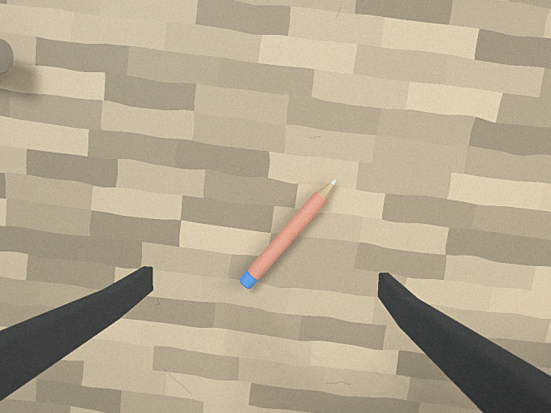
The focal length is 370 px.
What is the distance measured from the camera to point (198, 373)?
25.4cm

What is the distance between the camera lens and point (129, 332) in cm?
25.3

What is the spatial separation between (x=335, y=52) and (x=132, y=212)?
167mm

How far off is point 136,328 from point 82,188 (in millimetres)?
101

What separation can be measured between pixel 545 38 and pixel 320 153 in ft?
0.505

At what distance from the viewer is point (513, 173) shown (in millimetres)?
233

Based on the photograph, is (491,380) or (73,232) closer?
(491,380)

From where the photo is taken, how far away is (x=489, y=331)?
24.4 cm

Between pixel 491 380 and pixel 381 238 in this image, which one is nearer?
pixel 491 380

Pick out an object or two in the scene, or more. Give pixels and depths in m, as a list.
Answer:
- pen (286,236): 0.232 m

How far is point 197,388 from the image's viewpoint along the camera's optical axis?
255 millimetres

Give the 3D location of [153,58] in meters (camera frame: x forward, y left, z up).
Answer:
(0.234, 0.077, 0.094)

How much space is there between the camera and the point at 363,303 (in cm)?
24.5

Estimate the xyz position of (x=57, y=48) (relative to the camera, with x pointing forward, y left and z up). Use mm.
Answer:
(235, 138, 100)

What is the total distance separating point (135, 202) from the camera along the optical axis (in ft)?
0.798

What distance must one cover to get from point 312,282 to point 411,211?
8.0 cm

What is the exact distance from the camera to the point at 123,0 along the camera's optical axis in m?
0.231
